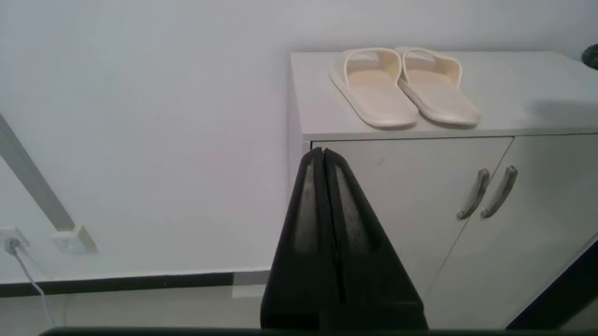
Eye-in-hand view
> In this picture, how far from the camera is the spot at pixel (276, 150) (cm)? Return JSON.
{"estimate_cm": 74.2}
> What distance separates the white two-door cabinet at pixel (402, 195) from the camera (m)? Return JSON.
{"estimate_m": 0.451}
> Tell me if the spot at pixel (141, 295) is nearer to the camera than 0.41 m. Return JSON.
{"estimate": false}
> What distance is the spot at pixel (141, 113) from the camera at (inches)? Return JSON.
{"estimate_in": 25.8}
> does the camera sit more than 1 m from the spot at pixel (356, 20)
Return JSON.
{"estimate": false}
